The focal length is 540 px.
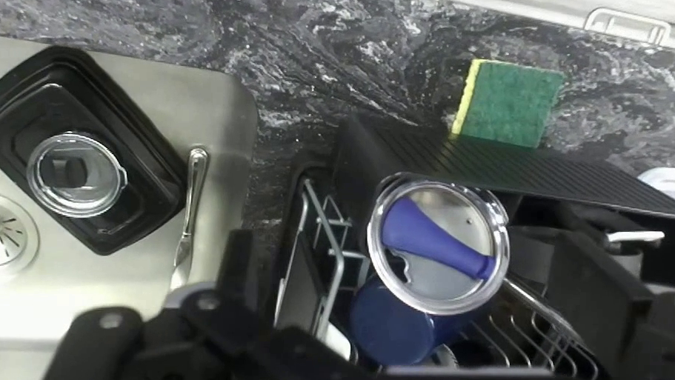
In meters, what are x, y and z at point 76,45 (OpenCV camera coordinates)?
(-0.195, -0.108, 0.395)

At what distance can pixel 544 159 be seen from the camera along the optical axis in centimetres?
45.2

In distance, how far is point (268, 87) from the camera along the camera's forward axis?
44.5 cm

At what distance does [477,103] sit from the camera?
0.48m

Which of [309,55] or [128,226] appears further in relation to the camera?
[128,226]

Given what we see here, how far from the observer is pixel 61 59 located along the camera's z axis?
504 mm

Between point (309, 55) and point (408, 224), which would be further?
point (309, 55)

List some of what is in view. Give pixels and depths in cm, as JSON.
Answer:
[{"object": "knife", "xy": [191, 204], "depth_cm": 62.8}]

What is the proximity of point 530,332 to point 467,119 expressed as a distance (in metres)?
0.21

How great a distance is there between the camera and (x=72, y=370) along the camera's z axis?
9.0 centimetres

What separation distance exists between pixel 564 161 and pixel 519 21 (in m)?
0.13

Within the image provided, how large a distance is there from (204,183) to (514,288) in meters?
0.39

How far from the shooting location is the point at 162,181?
22.32 inches

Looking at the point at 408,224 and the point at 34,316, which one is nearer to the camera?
the point at 408,224

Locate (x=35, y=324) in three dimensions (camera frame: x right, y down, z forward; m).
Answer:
(-0.377, 0.168, 0.661)

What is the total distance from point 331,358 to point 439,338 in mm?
288

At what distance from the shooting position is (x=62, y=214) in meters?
0.53

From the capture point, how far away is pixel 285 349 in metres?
0.09
